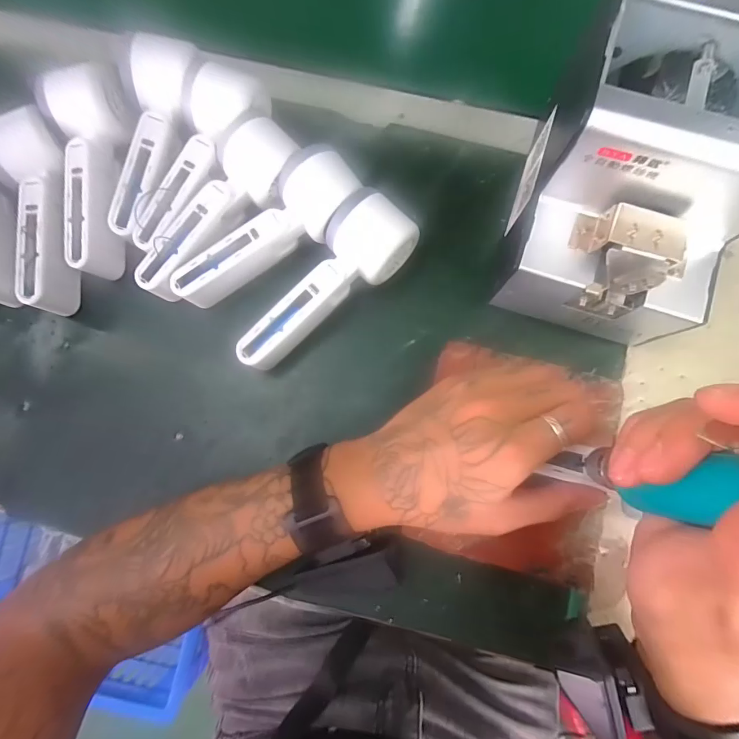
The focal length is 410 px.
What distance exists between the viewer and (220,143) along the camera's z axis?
327 millimetres

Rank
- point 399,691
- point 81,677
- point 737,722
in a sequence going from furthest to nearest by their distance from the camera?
point 399,691 > point 81,677 > point 737,722

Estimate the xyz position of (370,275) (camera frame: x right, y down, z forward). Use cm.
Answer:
(0.1, -7.3, 31.5)

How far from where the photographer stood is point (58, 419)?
1.071ft

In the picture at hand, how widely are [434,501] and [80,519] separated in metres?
0.277

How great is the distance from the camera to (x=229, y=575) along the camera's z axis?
253 mm

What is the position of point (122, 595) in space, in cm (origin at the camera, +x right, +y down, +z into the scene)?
(-14.8, 13.6, 24.5)

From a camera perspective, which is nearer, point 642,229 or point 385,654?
point 642,229

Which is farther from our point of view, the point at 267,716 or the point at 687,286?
the point at 267,716

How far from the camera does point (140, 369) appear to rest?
34.4cm

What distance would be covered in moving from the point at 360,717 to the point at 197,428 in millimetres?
304

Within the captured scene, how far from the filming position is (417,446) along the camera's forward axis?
0.240 metres

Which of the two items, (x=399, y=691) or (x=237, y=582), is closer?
(x=237, y=582)

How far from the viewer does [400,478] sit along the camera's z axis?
0.241 m

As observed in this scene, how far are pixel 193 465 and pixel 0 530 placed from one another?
63.3 cm

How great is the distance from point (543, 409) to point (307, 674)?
35.9 centimetres

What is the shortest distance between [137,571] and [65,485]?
0.125 m

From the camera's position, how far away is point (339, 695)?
1.262ft

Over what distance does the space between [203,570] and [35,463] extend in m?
0.183

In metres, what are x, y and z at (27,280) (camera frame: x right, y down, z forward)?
(-0.259, -0.068, 0.310)

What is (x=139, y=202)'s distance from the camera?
321mm

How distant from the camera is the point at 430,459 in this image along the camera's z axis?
233mm

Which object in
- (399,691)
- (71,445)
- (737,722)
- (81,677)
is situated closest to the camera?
(737,722)
